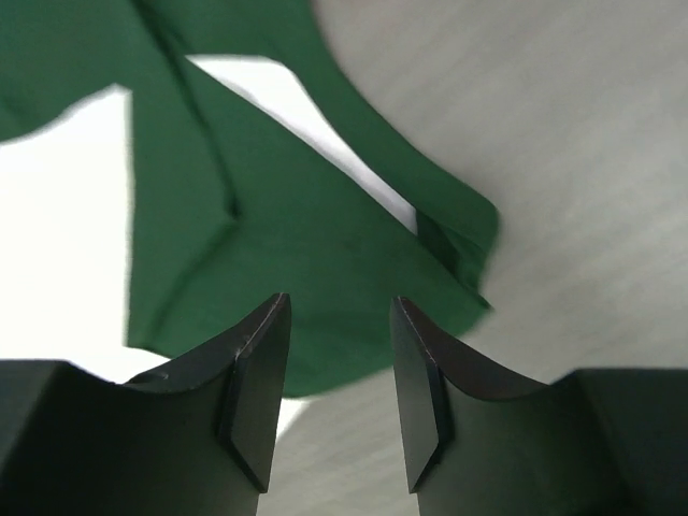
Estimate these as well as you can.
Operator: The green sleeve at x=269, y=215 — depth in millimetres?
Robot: Approximately 267 millimeters.
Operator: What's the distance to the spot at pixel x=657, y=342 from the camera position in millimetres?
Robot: Close to 203 millimeters.
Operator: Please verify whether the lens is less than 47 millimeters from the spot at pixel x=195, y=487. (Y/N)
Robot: N
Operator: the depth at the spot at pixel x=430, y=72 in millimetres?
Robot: Maybe 227 millimeters.
